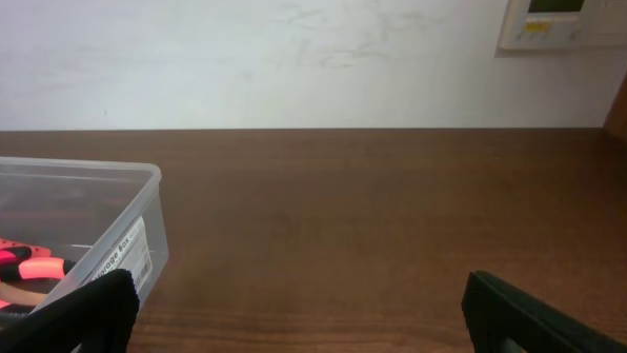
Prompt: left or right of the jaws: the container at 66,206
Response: Left.

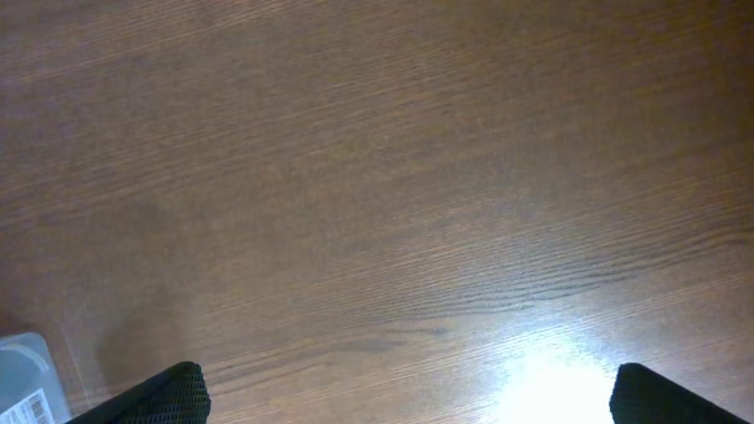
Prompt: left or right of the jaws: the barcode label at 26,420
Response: Left.

